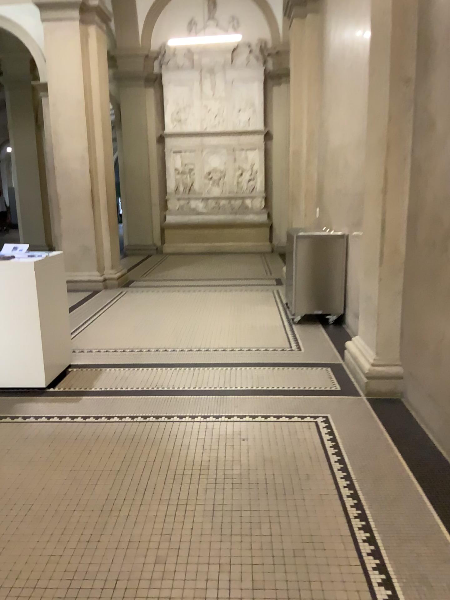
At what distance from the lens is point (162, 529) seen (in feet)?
7.18

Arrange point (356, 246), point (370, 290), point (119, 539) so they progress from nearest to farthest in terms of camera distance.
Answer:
point (119, 539) < point (370, 290) < point (356, 246)

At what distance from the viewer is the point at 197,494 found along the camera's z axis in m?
2.44

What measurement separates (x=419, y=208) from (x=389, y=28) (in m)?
1.19

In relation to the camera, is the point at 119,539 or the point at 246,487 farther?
the point at 246,487

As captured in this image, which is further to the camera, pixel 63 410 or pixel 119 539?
pixel 63 410

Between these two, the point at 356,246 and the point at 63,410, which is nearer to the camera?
the point at 63,410

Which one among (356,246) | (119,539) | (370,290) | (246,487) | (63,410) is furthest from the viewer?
(356,246)

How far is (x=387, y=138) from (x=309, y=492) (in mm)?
2342

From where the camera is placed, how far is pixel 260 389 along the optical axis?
3758 mm

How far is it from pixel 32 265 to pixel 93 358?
46.1 inches

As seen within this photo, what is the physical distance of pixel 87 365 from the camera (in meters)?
4.36

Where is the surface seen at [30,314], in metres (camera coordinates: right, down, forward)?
(-1.44, 0.15, 3.71)

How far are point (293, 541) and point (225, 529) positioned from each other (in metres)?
0.30

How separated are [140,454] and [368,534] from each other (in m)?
1.30

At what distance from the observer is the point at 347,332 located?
4809mm

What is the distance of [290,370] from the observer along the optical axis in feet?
13.5

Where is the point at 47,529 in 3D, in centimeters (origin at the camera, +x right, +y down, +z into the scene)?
(-79, 105, 221)

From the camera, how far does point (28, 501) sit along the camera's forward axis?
2.41 m

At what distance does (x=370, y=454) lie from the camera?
2764mm

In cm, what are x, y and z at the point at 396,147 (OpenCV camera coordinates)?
(115, -97, 332)

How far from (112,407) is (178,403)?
46cm

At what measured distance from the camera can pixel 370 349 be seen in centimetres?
369
